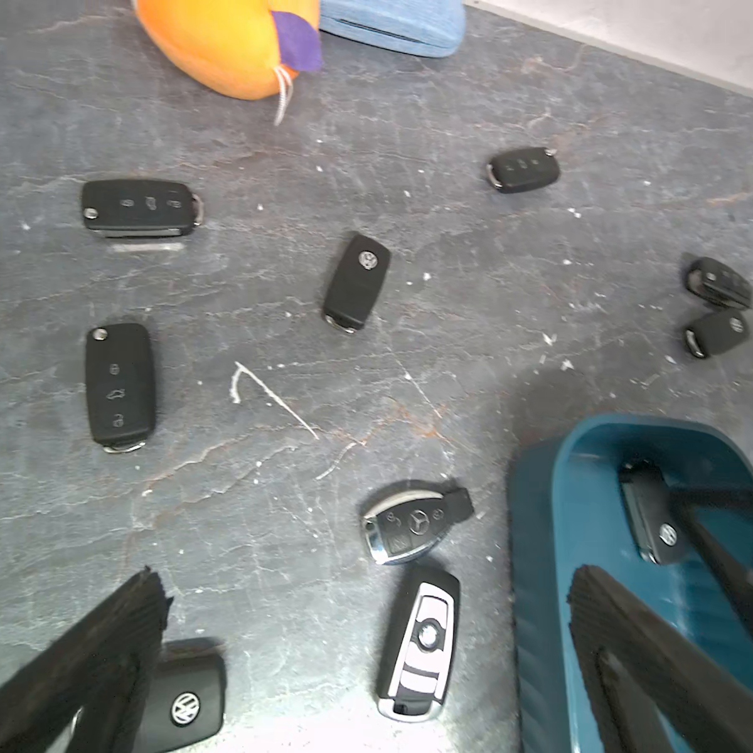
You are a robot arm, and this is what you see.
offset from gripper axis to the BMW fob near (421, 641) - Right: 31 millimeters; down: 156 millimeters
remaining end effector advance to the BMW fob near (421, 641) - 85 millimeters
